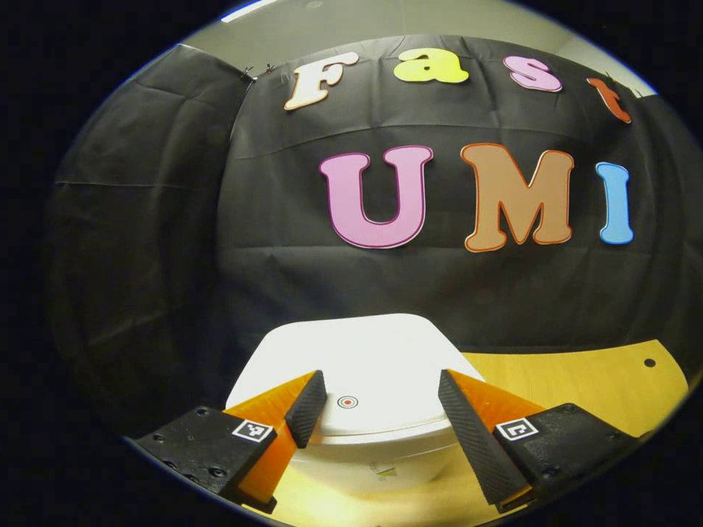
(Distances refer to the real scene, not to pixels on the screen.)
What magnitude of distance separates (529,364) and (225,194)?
115.8 centimetres

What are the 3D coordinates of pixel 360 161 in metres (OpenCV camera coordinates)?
(0.017, -0.314, 0.572)

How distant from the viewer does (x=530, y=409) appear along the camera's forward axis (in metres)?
0.062

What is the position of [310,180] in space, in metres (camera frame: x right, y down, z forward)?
(-0.128, -0.275, 0.634)

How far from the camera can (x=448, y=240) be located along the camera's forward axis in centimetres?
53.2

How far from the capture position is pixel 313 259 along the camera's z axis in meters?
0.687

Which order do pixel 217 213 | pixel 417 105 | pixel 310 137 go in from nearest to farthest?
1. pixel 417 105
2. pixel 310 137
3. pixel 217 213

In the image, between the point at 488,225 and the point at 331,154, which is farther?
the point at 331,154

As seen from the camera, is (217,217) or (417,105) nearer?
(417,105)

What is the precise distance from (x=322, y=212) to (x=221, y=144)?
0.532m

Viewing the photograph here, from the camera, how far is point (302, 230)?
676 mm

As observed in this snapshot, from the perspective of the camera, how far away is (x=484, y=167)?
437mm

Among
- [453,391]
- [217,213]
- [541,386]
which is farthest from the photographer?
[217,213]

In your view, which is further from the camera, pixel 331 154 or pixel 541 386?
pixel 331 154

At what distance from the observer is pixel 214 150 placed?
0.626m

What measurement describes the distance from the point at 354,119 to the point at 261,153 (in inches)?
13.28

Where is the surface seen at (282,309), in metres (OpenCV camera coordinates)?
(-0.244, 0.181, 0.766)

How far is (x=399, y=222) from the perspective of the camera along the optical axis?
1.860 ft

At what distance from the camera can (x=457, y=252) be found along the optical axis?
531 mm

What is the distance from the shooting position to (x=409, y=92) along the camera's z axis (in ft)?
1.552

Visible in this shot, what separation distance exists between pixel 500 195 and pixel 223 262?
91.7cm

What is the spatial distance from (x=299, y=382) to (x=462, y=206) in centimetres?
53.4

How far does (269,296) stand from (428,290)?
20.53 inches
